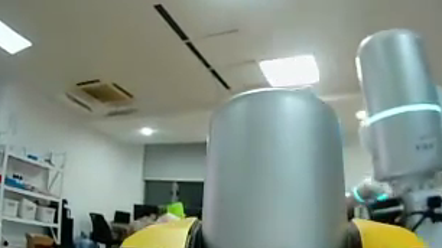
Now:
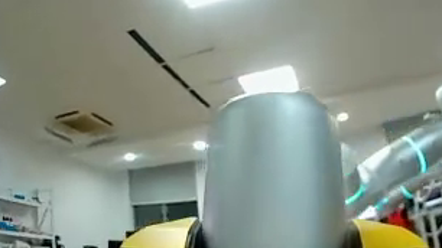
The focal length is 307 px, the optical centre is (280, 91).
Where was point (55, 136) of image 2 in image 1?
[75, 102]
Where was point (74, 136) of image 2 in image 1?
[93, 104]
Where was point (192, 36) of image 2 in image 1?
[217, 17]
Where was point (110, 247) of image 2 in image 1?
[116, 218]
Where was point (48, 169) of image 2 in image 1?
[64, 134]
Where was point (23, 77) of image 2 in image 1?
[50, 42]
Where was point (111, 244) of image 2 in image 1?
[118, 215]
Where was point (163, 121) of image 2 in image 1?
[183, 99]
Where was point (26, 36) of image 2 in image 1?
[55, 2]
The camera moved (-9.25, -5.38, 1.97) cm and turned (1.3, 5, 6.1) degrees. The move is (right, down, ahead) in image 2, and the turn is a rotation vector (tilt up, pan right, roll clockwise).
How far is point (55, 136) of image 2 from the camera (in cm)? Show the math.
Same point in image 1: (75, 102)
Lens distortion: too large to triangulate
Depth ≈ 378.4 cm
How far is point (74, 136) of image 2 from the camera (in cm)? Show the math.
Same point in image 1: (93, 104)
Lens distortion: too large to triangulate
Depth ≈ 393.2 cm
